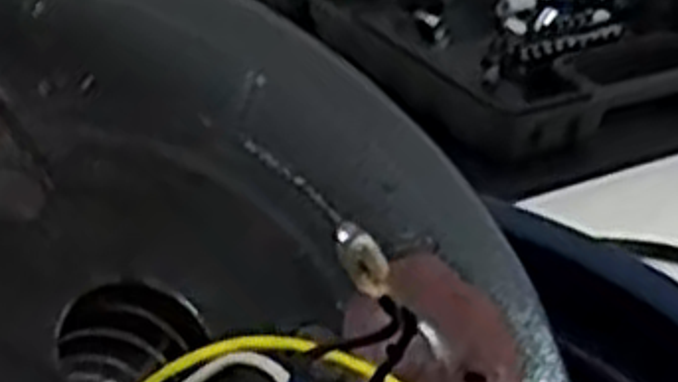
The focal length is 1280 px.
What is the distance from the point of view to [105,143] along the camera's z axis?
0.285m

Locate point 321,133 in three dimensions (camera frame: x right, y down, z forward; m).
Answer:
(-0.004, -0.014, 0.320)

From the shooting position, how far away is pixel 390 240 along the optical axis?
31.2cm

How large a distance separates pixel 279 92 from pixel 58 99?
0.060m

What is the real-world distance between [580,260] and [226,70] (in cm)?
11.2

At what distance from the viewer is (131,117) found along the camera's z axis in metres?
0.292

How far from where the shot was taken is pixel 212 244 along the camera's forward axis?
0.281 metres

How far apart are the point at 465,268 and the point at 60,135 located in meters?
0.104

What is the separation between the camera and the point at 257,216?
29.3 cm

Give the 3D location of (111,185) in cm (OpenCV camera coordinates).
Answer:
(-4.8, -0.1, 27.8)

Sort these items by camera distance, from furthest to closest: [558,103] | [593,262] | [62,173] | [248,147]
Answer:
1. [558,103]
2. [593,262]
3. [248,147]
4. [62,173]

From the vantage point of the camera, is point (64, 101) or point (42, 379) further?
point (64, 101)

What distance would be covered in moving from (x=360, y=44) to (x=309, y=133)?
30.0cm

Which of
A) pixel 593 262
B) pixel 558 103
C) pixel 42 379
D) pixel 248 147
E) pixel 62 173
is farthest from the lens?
pixel 558 103

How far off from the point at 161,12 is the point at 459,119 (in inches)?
10.47

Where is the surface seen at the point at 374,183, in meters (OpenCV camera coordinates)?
(0.009, -0.002, 0.318)

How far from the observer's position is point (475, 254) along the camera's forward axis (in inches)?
12.73

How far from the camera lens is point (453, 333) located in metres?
0.304

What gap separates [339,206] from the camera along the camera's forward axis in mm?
308

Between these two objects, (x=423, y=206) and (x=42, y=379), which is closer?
(x=42, y=379)

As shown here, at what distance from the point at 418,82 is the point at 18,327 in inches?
13.78

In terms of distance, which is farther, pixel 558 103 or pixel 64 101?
pixel 558 103

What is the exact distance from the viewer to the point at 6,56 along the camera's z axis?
283mm
